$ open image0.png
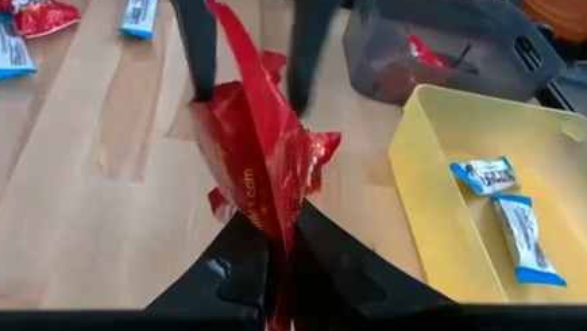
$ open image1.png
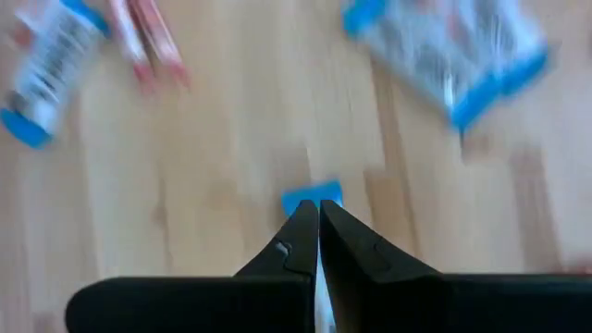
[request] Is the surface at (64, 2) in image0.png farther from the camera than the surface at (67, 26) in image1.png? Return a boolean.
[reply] true
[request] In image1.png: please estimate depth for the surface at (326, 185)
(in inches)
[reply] around 6.8 inches
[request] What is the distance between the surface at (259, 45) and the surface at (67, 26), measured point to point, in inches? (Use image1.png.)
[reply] around 4.3 inches
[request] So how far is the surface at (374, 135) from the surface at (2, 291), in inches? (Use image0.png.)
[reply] around 12.7 inches
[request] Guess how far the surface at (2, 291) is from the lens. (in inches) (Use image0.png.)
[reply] around 9.0 inches
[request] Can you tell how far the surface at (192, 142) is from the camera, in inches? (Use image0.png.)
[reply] around 13.6 inches
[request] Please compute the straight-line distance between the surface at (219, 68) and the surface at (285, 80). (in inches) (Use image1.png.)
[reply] around 1.6 inches
